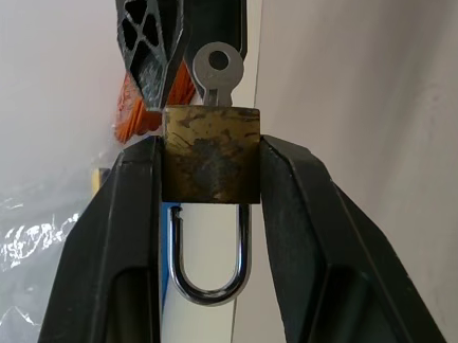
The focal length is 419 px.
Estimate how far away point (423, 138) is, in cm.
18.4
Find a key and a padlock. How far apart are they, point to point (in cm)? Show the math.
Key: pixel (216, 75), depth ≈ 10.7 cm
Padlock: pixel (210, 153), depth ≈ 9.8 cm
Gap across the image ≈ 2.0 cm
Depth gap = 10.7 − 9.8 = 0.9 cm
Total distance = √(gap across the image² + depth gap²) = √(2.0² + 0.9²) = 2.2 cm
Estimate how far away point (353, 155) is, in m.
0.225
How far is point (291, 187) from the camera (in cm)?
7.4
